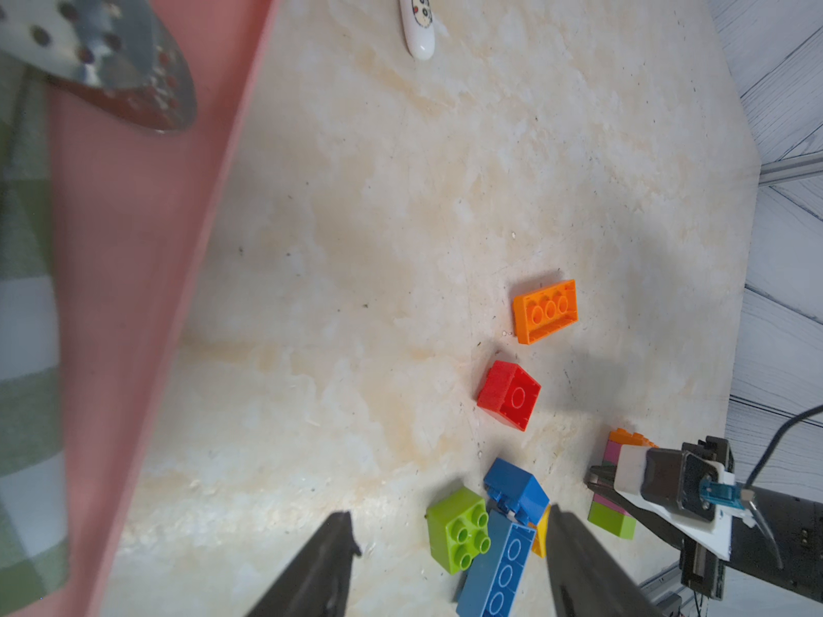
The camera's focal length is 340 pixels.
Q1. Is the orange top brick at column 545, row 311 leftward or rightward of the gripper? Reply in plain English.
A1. Right, as far as I can tell.

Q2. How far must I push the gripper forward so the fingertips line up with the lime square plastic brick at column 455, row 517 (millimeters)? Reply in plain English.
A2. Estimated 68 millimetres.

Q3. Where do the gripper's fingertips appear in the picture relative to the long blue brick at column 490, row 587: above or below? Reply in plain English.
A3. The gripper's fingertips appear above the long blue brick at column 490, row 587 in the picture.

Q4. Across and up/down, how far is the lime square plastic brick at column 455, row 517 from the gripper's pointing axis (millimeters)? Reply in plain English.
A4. Go 8 millimetres to the right and 93 millimetres down.

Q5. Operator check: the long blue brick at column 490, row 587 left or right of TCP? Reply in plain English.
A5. Looks like right.

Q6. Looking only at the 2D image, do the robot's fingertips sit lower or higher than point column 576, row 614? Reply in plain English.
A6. In the 2D image, the robot's fingertips appear higher than point column 576, row 614.

